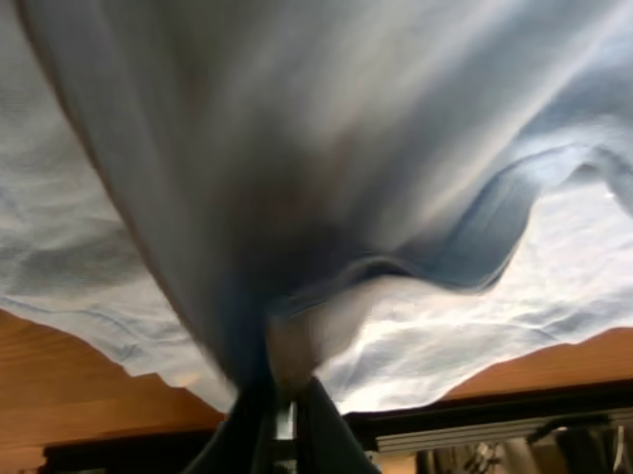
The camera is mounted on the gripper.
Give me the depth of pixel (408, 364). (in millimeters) 237
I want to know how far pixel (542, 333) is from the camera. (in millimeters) 223
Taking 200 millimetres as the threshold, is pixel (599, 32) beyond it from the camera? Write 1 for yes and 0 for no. 0
